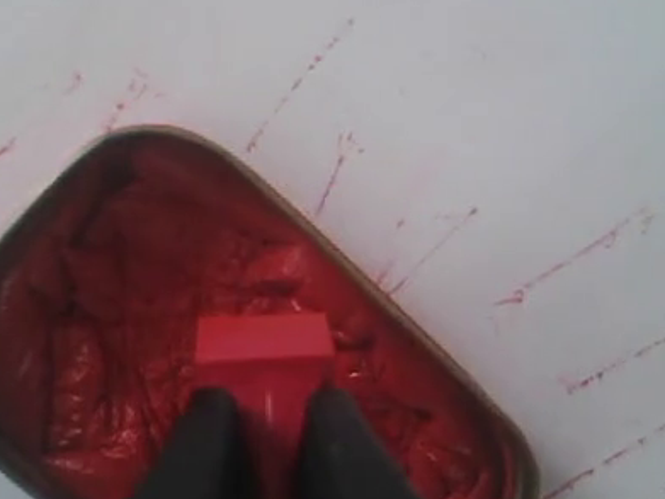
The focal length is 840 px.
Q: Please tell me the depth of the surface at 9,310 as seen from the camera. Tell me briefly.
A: The depth of the surface at 9,310 is 17.8 cm.
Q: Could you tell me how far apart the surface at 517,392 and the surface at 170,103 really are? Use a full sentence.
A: In the real scene, the surface at 517,392 and the surface at 170,103 are separated by 10.8 cm, point to point.
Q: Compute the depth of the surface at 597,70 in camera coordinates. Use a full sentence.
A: The distance between the lens and the surface at 597,70 is 20.3 cm.
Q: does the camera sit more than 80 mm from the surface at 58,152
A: yes
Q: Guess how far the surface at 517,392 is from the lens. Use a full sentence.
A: Looking through the camera, the surface at 517,392 is about 20.8 cm away.
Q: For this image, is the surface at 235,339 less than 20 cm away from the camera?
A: yes
